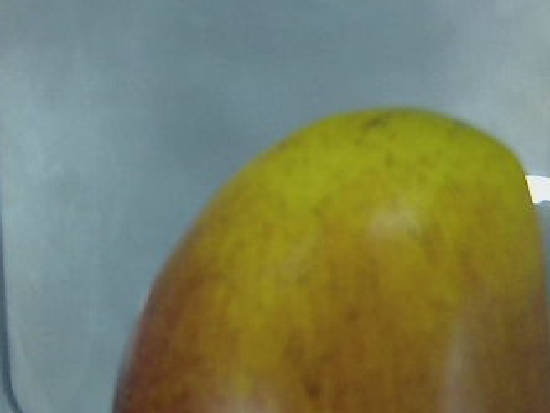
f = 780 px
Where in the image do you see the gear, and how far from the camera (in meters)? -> no gear in this image
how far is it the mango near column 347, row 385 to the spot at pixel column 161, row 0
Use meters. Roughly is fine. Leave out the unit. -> 0.12
